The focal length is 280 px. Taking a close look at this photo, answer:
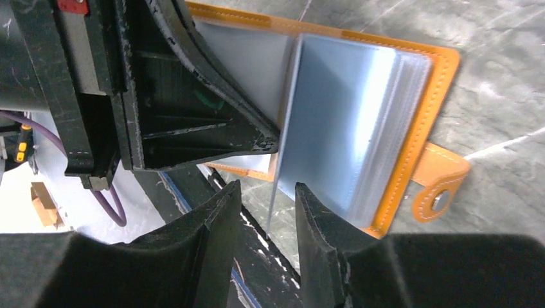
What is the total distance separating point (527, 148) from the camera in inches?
4.45

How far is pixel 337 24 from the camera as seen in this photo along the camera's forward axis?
15.2 cm

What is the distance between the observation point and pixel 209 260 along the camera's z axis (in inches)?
3.11

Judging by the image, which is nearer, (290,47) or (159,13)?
(159,13)

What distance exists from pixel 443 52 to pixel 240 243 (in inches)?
8.20

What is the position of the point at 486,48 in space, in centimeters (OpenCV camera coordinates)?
(8.7, -4.3, 11.5)

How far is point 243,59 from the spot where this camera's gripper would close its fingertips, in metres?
0.075

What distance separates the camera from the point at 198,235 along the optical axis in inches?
3.02

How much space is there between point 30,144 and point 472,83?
904mm

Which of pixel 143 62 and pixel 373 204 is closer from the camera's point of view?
pixel 143 62

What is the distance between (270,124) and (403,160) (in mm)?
71

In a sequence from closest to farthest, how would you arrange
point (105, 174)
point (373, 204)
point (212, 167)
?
point (105, 174) < point (373, 204) < point (212, 167)

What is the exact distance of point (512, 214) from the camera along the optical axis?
0.121 metres

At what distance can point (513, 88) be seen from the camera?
0.367 feet

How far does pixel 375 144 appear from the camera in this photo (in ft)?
0.429

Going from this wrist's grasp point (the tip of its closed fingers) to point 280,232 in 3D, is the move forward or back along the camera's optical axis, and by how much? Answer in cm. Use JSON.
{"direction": "forward", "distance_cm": 6.6}

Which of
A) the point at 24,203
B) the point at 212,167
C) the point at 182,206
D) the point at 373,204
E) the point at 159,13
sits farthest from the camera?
the point at 24,203

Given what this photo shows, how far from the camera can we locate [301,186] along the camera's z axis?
13.5 cm

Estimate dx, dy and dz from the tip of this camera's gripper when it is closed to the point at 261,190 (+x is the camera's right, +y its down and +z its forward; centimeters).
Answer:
(-0.7, 1.1, 6.9)

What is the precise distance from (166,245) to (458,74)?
133 mm

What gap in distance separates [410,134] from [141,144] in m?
0.127

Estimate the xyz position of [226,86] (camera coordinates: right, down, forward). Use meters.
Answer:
(-0.024, -0.032, 0.132)

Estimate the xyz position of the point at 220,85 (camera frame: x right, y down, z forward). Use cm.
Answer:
(-2.6, -3.1, 12.7)

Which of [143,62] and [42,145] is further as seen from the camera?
[42,145]

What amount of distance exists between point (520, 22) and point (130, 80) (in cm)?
15.3

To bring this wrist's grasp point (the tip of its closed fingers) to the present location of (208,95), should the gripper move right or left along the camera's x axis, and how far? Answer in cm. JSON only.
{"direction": "left", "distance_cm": 2.7}

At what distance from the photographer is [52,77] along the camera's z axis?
0.311 ft
